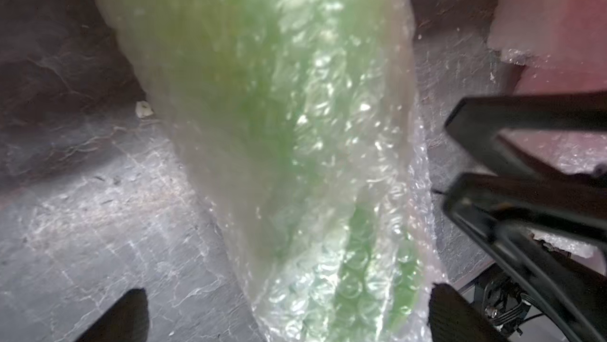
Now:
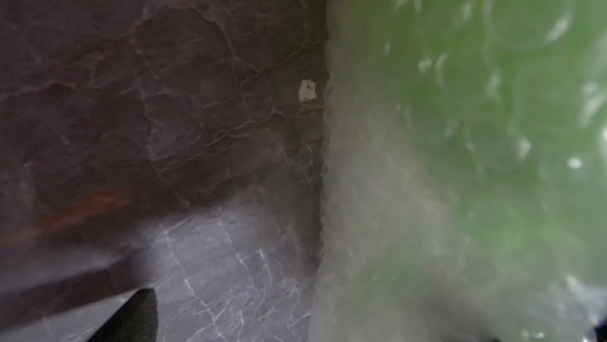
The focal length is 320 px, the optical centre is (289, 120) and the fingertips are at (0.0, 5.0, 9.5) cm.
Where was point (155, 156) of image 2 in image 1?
[15, 172]
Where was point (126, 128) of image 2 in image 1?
out of view
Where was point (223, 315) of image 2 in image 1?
[106, 300]
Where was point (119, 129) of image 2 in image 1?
out of view
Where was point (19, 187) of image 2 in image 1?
out of view
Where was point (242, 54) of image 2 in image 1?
[77, 88]
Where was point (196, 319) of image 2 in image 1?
[79, 305]
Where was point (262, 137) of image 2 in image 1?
[110, 149]
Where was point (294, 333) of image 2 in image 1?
[181, 312]
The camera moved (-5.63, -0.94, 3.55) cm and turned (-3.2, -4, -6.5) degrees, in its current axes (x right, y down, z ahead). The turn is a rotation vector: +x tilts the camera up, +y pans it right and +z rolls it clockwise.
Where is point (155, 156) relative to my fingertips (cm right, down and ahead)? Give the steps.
Match in image 1: (15, 172)
Lens distortion: small
With the camera's turn undone = (15, 172) rotated by (3.2, 4, 6.5) degrees = (50, 123)
Parallax in x = 50 − 155 = -105 px
Pixels from centre = 50 − 289 = -239 px
Depth = (focal length × move right − pixels from centre × move ahead) / parallax = (320 × (-5.63) − (-239) × 3.55) / (-105) = (-1801.6 − (-848.45)) / (-105) = -953.15 / (-105) = 9.1 cm
Right of the camera = (x − centre x) × depth / focal length = (155 − 289) × 9.1 / 320 = -3.8 cm
Down from the camera = (y − centre y) × depth / focal length = (156 − 120) × 9.1 / 320 = 1.0 cm
From the fingertips = (right, down, depth) − fingertips = (-3.8, 1.0, 9.1) − (0.0, 5.0, 9.5) = (-3.8, -4.0, -0.4) cm
Would the fingertips close on that exact spot? no
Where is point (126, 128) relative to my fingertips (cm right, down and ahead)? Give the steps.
Match in image 1: out of view, so can't triangulate
Estimated depth ≈ 8.4 cm
Right of the camera = (x − centre x) × depth / focal length = (126 − 289) × 8.4 / 320 = -4.3 cm
Down from the camera = (y − centre y) × depth / focal length = (128 − 120) × 8.4 / 320 = 0.2 cm
From the fingertips = (right, down, depth) − fingertips = (-4.3, 0.2, 8.4) − (0.0, 5.0, 9.5) = (-4.3, -4.8, -1.1) cm
Would the fingertips close on that exact spot? no
